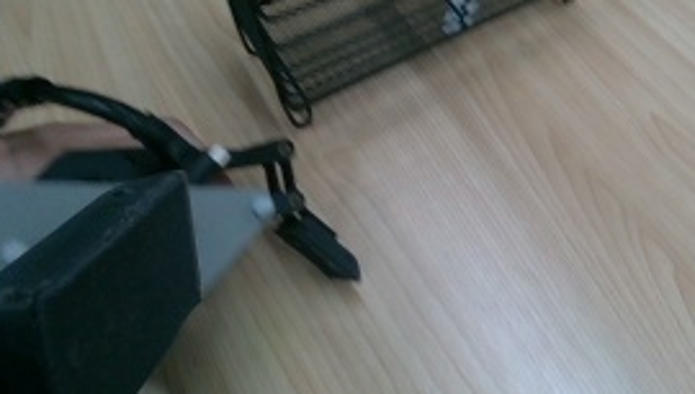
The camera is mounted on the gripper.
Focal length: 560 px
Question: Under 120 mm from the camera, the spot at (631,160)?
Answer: no

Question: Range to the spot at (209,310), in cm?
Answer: About 27.3 cm.

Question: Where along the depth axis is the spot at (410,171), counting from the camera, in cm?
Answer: That's 29.5 cm.

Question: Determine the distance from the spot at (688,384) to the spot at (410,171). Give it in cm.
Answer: Best guess: 16.0 cm.

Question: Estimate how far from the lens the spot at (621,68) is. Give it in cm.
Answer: 31.0 cm or so.

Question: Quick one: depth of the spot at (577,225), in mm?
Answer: 269 mm.

